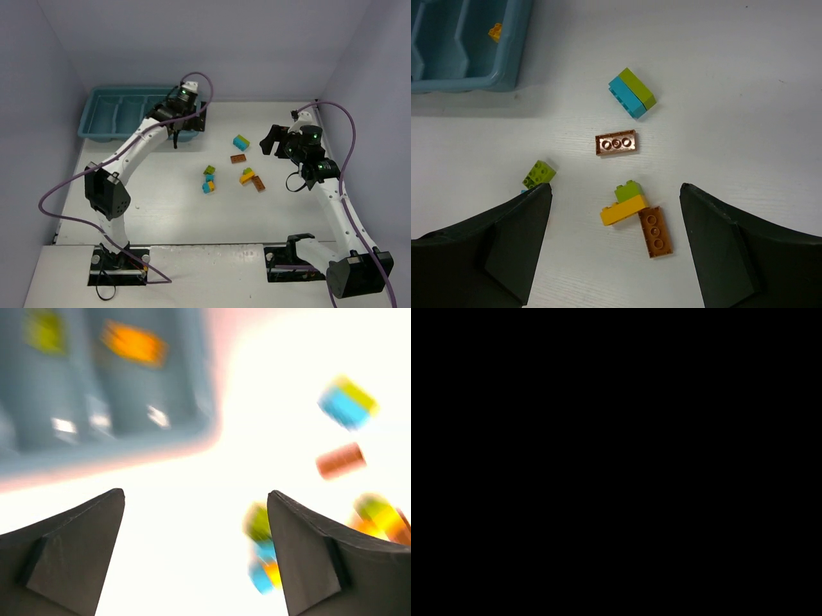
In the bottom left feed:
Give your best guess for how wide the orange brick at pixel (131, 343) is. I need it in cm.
about 4.1 cm
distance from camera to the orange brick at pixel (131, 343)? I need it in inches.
about 12.5 in
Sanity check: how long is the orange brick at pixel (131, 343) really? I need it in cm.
about 8.1 cm
